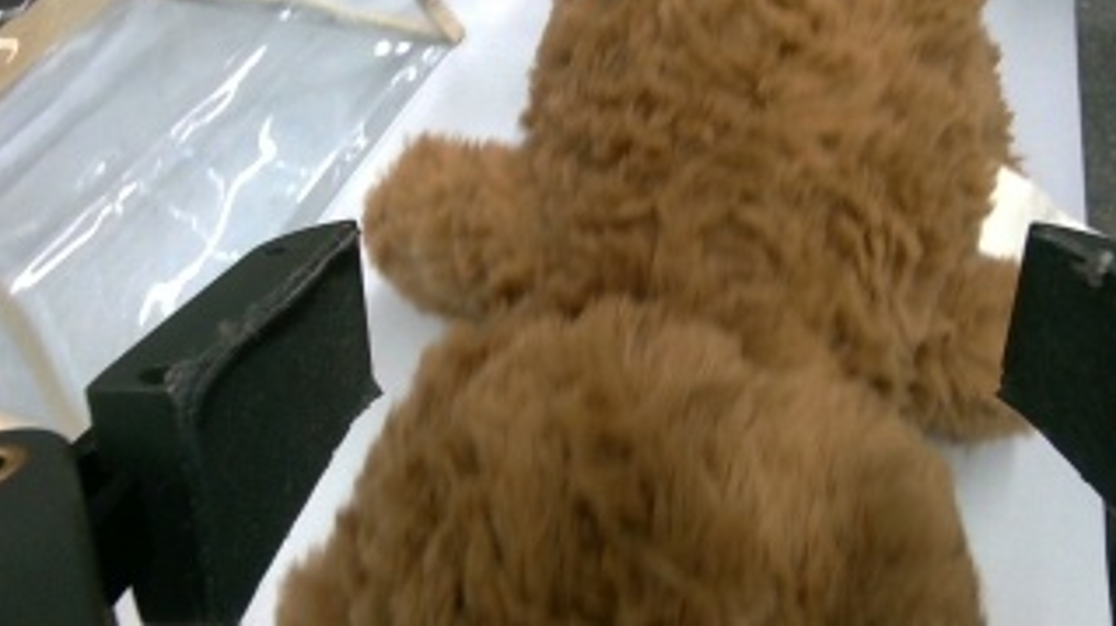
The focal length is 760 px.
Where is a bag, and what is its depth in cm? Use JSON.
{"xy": [141, 138], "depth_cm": 35.7}
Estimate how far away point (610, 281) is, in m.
0.15
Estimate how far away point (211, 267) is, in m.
0.31
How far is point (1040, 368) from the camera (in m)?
0.09
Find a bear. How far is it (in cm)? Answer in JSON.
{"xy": [753, 138], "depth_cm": 14.7}
